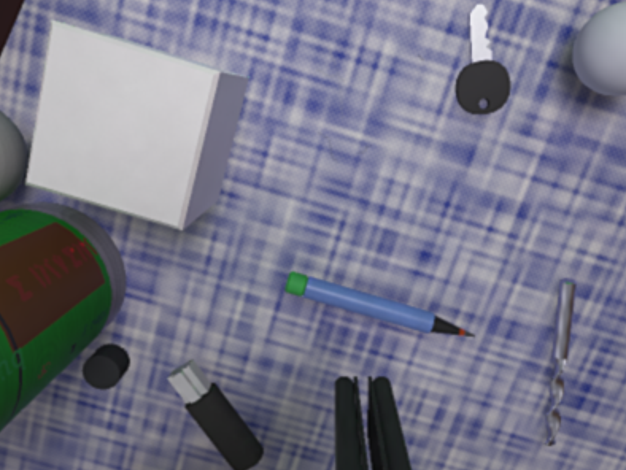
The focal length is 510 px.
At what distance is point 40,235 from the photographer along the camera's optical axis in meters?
0.190

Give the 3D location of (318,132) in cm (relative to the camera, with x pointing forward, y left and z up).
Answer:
(20.8, -0.2, 4.2)

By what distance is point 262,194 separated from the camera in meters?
0.216

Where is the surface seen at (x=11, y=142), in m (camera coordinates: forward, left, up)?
(0.193, 0.112, 0.035)

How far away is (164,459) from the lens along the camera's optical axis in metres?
0.254

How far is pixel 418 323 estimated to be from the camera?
21.7 centimetres

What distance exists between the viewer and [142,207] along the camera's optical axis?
0.166 m

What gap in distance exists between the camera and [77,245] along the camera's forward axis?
7.93 inches

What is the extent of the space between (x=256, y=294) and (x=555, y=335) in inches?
5.21

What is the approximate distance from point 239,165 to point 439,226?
8.8 centimetres

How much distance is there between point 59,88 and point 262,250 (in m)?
0.100

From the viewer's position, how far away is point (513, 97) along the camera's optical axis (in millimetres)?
200

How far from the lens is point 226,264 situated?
0.225 metres
